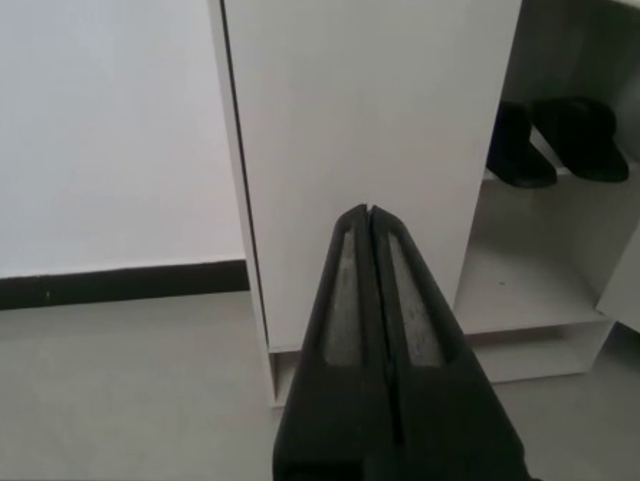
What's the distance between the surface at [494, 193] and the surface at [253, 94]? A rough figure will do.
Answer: 566 millimeters
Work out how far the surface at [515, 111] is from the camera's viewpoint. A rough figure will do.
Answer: 573 millimeters
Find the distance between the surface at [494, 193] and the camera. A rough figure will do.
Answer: 806 millimeters
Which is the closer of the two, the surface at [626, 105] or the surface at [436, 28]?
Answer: The surface at [436, 28]
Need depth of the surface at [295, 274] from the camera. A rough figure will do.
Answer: 490 millimeters
